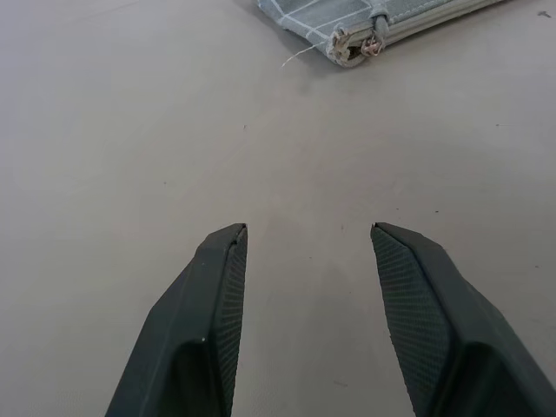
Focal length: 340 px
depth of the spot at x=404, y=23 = 18.7cm
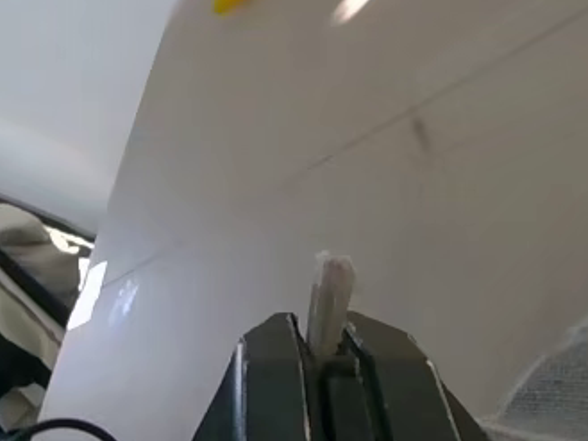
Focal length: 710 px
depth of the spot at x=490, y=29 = 29.6cm
